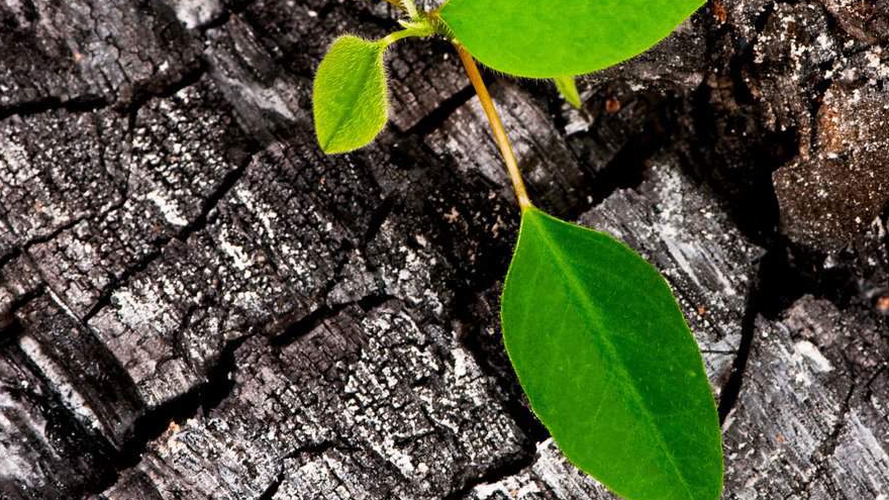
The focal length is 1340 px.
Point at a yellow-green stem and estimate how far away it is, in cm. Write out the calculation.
Pixel: (495, 126)
Endpoints: (458, 42), (529, 207)
Apparent size = sqrt((529 - 458)**2 + (207 - 42)**2) = 180 px
Real size ~ 2.3 cm
Distance from the camera = focal length * real size / apparent size = 1340 * 2.3 / 180 = 17.1 cm
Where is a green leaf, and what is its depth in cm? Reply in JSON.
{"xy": [611, 368], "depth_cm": 16.7}
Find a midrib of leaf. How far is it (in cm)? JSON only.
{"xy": [614, 358], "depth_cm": 16.7}
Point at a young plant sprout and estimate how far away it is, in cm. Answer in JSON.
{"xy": [500, 23], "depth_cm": 16.2}
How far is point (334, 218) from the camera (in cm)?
18.0
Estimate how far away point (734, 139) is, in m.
0.185
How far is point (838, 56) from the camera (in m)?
0.177
